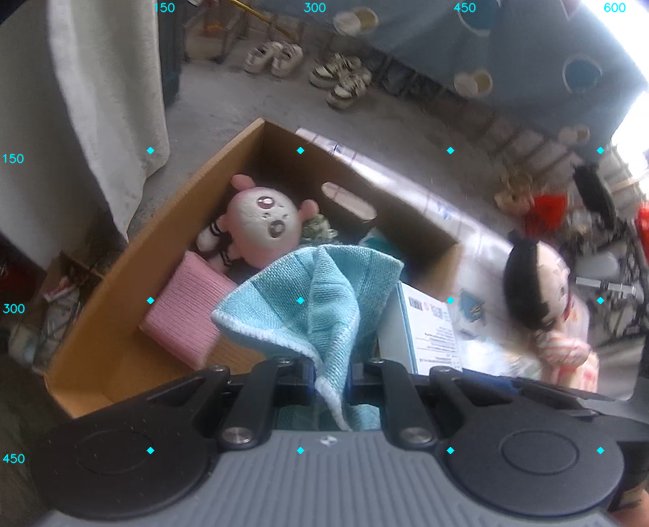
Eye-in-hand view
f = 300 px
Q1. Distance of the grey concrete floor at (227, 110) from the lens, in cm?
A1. around 97.3 cm

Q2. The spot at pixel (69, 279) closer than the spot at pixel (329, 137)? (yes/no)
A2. yes

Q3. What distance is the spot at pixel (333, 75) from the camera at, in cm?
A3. around 111.0 cm

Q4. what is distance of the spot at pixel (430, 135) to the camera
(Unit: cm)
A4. around 124.6 cm

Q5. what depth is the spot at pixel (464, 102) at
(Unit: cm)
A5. around 119.1 cm

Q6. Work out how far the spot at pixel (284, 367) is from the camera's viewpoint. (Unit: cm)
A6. around 9.8 cm

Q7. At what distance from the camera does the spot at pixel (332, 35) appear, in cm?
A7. around 109.2 cm

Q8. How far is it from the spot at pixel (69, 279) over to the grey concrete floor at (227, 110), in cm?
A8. around 80.7 cm

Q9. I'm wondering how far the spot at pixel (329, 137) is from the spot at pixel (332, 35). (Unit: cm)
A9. around 61.2 cm

